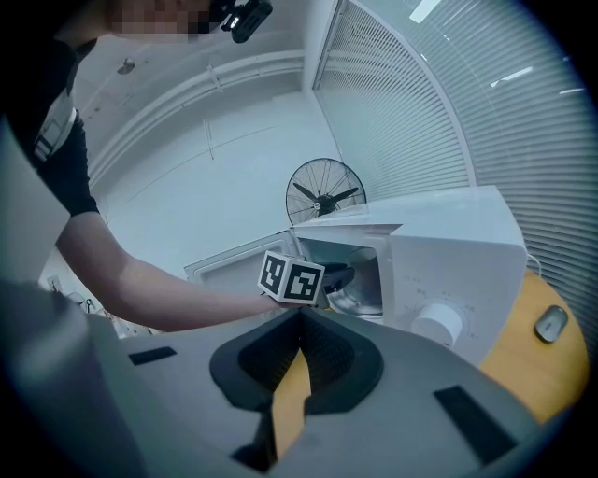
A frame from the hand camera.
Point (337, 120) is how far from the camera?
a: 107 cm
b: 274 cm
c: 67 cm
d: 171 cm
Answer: a
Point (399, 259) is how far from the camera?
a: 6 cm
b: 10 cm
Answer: b
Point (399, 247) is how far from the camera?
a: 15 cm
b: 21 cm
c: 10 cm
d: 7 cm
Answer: c
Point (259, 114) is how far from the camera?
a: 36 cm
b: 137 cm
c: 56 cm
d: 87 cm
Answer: b
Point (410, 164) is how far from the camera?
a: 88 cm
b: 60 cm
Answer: b
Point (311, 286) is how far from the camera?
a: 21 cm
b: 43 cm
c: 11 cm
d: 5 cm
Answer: a
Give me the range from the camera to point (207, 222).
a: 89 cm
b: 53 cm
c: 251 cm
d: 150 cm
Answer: d
